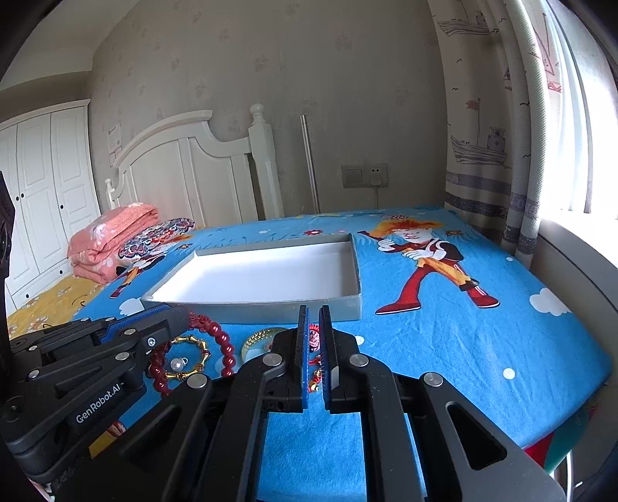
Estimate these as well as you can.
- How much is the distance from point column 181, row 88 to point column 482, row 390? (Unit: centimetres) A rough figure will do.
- 151 cm
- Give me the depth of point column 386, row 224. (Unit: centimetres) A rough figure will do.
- 49 cm
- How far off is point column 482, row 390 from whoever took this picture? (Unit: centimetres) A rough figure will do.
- 13 cm
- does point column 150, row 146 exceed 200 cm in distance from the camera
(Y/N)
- N
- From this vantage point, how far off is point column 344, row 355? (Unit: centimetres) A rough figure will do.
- 8 cm
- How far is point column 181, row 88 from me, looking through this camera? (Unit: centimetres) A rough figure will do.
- 90 cm
